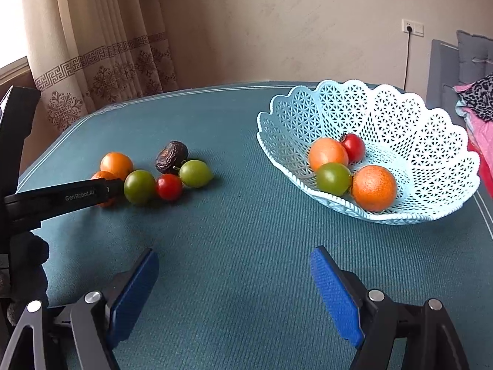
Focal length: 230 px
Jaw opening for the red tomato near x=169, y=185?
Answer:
That'd be about 2.5 centimeters.
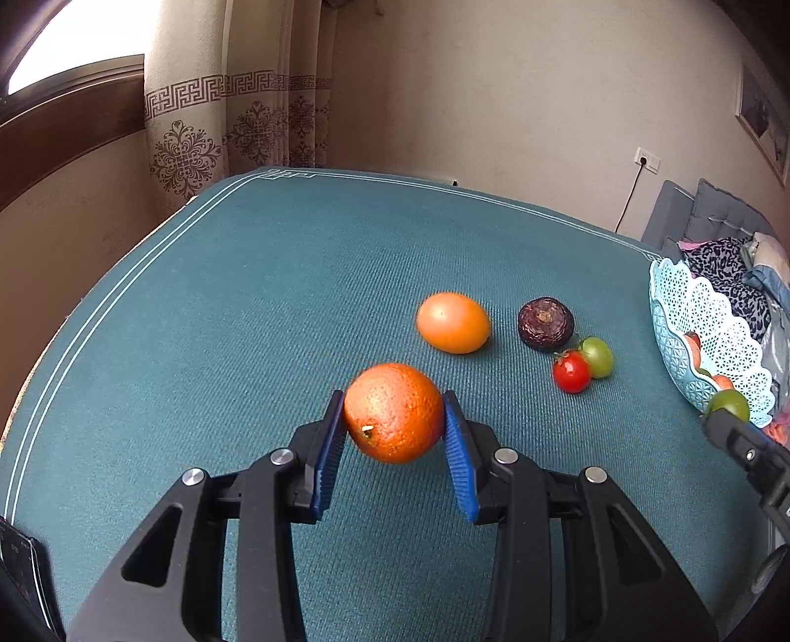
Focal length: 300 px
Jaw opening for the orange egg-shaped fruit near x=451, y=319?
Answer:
That'd be about 4.4 centimeters.
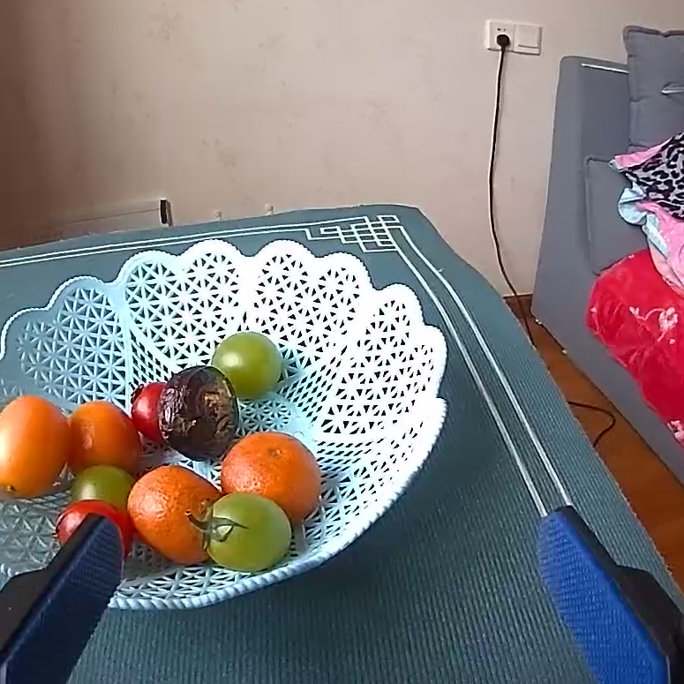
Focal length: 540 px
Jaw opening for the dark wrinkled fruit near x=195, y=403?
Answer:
That'd be about 3.4 centimeters.
